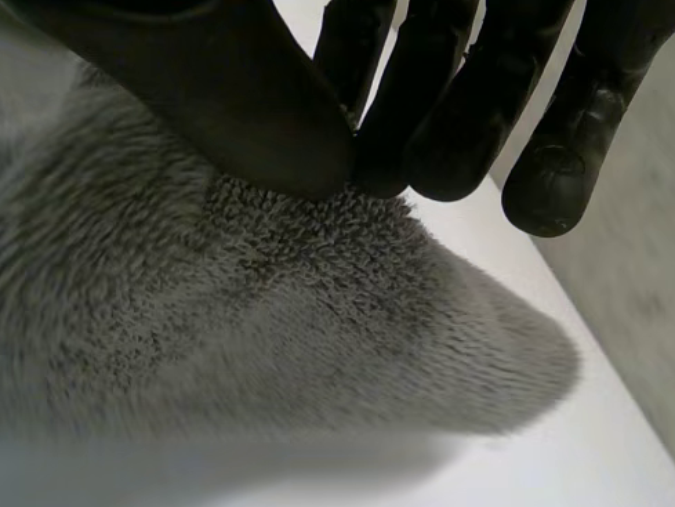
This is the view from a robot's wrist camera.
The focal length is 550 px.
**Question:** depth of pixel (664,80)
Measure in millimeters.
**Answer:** about 558 millimeters

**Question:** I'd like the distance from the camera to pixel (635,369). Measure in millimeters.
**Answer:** about 584 millimeters

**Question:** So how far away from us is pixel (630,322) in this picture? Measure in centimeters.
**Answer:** about 58.6 centimeters

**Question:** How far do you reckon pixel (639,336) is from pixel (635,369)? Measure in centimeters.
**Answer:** about 3.8 centimeters

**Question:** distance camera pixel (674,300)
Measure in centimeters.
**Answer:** about 55.8 centimeters

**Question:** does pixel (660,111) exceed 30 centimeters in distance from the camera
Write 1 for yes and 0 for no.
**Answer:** 1

